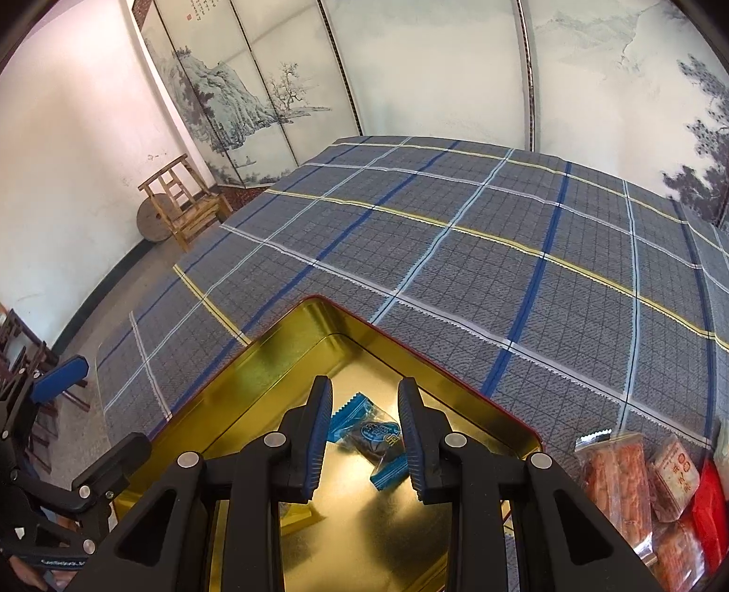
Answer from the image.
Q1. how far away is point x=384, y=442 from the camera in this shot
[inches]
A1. About 6 inches.

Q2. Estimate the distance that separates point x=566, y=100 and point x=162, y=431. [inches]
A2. About 30 inches.

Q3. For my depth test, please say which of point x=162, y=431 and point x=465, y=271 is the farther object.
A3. Point x=465, y=271.

